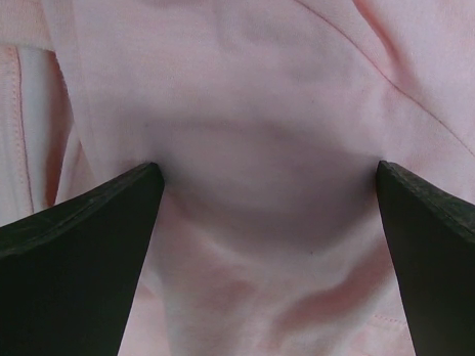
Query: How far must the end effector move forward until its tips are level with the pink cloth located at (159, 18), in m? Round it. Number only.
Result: 0.03
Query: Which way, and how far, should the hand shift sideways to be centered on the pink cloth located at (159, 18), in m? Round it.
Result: left: 0.04
